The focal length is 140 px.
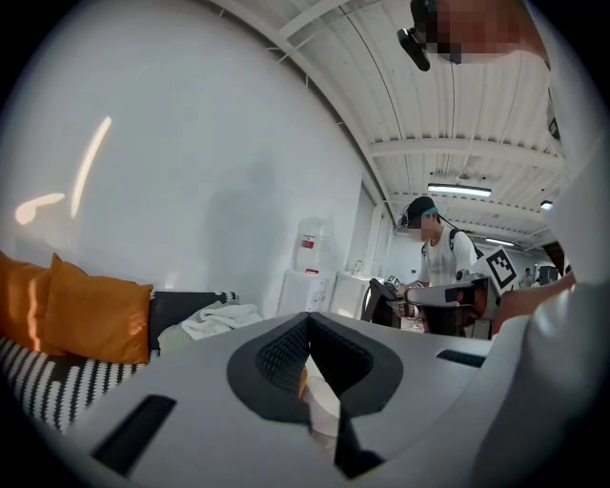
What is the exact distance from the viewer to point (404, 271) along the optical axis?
5.11 m

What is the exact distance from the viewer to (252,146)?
83.5 centimetres

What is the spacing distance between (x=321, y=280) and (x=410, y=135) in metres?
2.28

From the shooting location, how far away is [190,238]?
665 mm

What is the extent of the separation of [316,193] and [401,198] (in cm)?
305.3

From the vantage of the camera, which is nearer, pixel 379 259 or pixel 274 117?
pixel 274 117

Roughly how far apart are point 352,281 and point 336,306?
42.6cm

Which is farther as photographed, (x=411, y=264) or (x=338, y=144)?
(x=411, y=264)

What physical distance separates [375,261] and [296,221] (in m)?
3.30

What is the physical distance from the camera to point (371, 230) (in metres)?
3.56

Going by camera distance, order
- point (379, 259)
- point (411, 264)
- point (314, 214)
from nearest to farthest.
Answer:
1. point (314, 214)
2. point (379, 259)
3. point (411, 264)

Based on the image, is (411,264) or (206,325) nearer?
(206,325)

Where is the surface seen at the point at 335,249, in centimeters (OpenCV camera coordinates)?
(36.4, 7.9, 184.1)

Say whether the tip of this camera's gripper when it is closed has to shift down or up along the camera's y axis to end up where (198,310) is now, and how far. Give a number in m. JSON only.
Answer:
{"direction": "down", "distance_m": 0.325}

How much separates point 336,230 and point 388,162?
5.886 ft

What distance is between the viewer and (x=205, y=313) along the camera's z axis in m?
0.56

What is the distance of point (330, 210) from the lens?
1636 millimetres

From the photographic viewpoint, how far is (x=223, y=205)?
0.78 meters

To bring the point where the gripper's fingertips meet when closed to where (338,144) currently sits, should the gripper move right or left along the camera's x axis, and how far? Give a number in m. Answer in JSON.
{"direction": "right", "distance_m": 0.400}

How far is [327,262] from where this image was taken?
1.22 metres

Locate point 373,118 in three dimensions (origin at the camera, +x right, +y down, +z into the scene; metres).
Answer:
(0.871, -1.642, 1.448)

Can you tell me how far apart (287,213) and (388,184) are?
3.00 m

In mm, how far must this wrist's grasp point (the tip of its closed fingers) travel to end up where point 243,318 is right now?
705

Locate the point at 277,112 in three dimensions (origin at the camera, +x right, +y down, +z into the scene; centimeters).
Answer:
(-23.3, -104.8, 91.4)

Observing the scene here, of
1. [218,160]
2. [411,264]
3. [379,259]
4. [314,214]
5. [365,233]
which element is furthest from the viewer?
[411,264]

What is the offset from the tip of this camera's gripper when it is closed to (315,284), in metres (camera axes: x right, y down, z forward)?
(0.054, 0.260, 0.957)

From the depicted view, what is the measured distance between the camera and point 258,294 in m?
1.06
